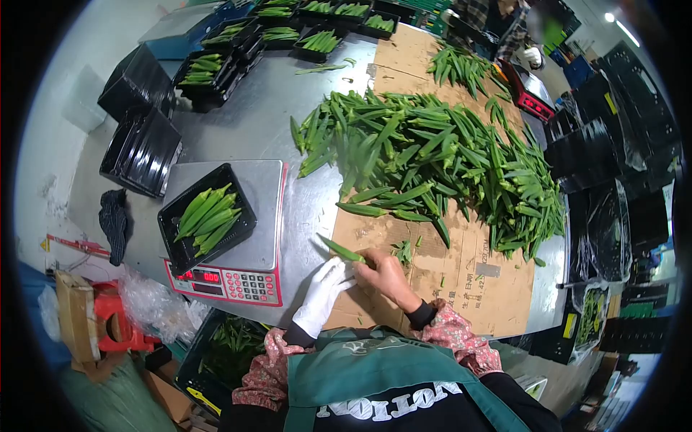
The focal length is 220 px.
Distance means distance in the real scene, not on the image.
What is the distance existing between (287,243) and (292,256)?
0.033 metres

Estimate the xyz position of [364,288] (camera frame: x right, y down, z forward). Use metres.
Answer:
(0.028, 0.164, 0.488)

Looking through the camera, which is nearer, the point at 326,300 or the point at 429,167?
the point at 326,300

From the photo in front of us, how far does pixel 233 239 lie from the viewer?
37.0cm

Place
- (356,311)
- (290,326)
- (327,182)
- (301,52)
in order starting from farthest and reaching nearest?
(301,52), (327,182), (356,311), (290,326)

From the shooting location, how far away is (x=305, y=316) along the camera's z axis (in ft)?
1.162

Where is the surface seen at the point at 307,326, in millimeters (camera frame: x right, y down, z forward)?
(-80, 195, 353)

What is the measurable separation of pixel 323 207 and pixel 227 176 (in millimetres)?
232

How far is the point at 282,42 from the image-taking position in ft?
1.863

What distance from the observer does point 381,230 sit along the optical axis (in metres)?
0.519

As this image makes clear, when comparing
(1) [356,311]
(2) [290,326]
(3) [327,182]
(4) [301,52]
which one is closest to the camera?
(2) [290,326]

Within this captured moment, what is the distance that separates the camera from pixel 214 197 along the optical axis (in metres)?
0.356

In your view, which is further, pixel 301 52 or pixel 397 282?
pixel 301 52

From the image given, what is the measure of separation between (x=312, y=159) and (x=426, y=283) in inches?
16.22

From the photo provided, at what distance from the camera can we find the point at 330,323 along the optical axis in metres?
0.460

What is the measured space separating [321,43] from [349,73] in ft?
0.554

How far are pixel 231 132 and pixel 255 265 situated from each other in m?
0.395

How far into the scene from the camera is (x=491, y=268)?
53.8 cm

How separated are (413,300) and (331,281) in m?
0.151

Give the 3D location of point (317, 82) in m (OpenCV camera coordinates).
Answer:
(-0.108, -0.412, 0.585)

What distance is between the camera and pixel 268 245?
38.3 centimetres

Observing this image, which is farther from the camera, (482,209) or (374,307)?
(482,209)

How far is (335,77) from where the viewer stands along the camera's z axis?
1.945ft
